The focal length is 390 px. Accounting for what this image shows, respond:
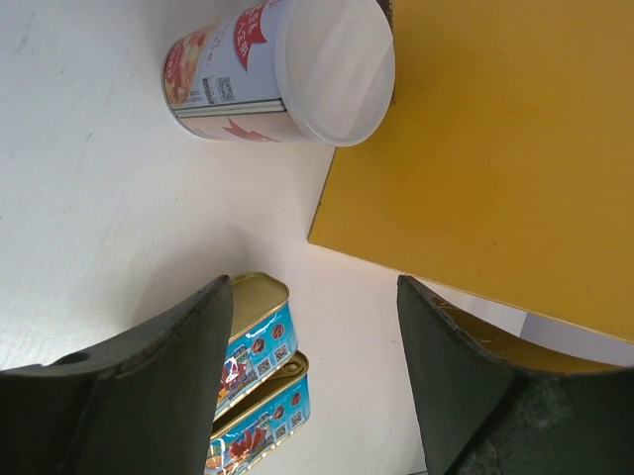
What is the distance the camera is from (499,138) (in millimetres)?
232

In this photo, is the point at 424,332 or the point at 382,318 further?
the point at 382,318

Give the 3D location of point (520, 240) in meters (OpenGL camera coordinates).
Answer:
(0.111, -0.002, -0.211)

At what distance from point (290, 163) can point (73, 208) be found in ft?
0.49

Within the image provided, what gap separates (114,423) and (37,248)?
0.18m

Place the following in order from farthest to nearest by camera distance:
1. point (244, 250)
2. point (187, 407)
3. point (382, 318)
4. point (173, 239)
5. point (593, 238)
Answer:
point (382, 318) > point (244, 250) > point (173, 239) > point (593, 238) > point (187, 407)

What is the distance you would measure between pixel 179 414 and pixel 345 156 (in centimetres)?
26.0

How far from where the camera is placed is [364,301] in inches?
15.74

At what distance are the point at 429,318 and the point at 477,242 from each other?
137mm

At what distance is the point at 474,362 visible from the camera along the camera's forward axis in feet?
0.25

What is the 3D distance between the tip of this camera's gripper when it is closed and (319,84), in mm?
80

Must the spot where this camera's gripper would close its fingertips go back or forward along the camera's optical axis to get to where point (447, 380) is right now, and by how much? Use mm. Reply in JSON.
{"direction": "back", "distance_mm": 56}

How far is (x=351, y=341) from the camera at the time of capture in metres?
0.40

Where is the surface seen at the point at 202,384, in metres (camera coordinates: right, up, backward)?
(-0.033, -0.041, -0.108)

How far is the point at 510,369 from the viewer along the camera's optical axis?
0.207 feet

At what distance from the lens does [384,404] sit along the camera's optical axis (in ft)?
1.53

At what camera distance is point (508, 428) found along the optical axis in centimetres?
6.4

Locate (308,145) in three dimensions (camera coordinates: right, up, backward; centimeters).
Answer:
(-0.9, 7.4, -31.0)

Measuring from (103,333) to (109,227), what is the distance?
0.07m

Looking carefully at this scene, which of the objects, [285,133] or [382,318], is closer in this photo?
[285,133]

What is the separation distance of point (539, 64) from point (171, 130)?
8.78 inches

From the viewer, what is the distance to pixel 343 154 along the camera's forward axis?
0.32 meters

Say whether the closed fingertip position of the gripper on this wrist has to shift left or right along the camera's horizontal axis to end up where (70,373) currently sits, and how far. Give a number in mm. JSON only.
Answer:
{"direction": "left", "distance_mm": 37}

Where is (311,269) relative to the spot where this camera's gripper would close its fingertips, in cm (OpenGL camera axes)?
(-0.5, -0.9, -18.9)

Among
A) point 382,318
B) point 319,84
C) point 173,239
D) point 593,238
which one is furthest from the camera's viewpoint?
point 382,318

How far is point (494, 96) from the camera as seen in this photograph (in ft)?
0.79

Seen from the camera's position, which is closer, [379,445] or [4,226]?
[4,226]
